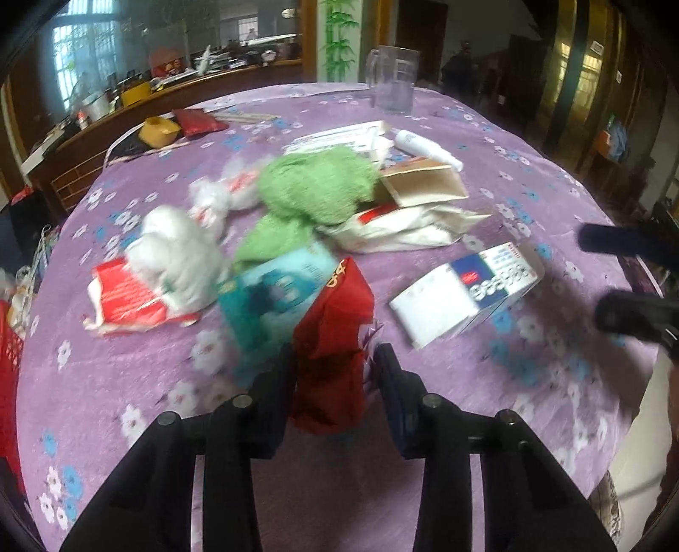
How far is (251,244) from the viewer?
17.5 cm

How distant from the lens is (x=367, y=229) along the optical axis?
0.158m

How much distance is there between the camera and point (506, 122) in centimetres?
200.5

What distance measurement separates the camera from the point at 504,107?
2.002m

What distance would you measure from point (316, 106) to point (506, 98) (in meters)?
3.013

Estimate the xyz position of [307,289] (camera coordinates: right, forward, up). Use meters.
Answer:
(-0.016, 0.143, -0.003)

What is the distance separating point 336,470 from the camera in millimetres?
105

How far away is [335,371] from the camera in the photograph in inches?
4.13

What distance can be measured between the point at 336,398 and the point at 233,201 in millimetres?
164

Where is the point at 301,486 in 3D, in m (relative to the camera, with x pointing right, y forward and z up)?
(-0.018, 0.099, -0.100)

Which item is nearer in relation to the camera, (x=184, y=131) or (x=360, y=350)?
(x=360, y=350)

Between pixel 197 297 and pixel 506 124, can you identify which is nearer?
pixel 197 297

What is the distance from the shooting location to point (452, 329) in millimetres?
129

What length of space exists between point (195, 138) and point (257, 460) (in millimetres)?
470

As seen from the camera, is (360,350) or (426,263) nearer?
(360,350)

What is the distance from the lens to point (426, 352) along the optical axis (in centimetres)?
14.6

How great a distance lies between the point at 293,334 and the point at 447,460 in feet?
0.311
